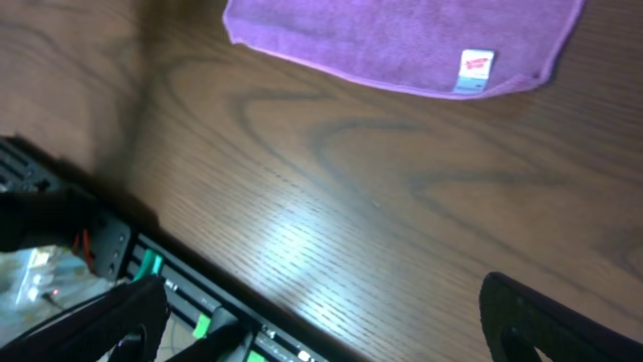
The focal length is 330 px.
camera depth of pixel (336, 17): 291 mm
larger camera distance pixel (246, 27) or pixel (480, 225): Pixel (246, 27)
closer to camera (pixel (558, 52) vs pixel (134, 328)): Pixel (134, 328)
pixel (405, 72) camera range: 267 mm
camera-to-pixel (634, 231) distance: 216 mm
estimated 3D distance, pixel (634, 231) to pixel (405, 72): 193 mm
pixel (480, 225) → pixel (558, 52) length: 137 mm
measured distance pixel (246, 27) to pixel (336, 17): 87 mm
